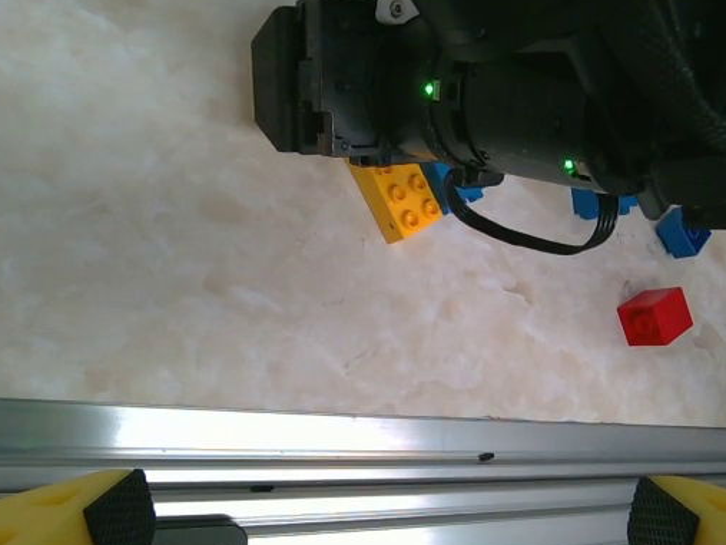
<question>Would it be false to say the yellow lego at (398, 192) is to the right of the red lego at (656, 317) from the camera's view?</question>
<answer>yes</answer>
<question>Sweeping your gaze up the frame from its lower edge, which would you notice first, the red lego at (656, 317) or the yellow lego at (398, 192)?</question>
<answer>the red lego</answer>
<question>A speaker who always confuses left and right asks for 'the right one' of the red lego at (656, 317) and the yellow lego at (398, 192) in this picture. Which do they actually want, the red lego at (656, 317) or the yellow lego at (398, 192)?</question>
<answer>the yellow lego</answer>
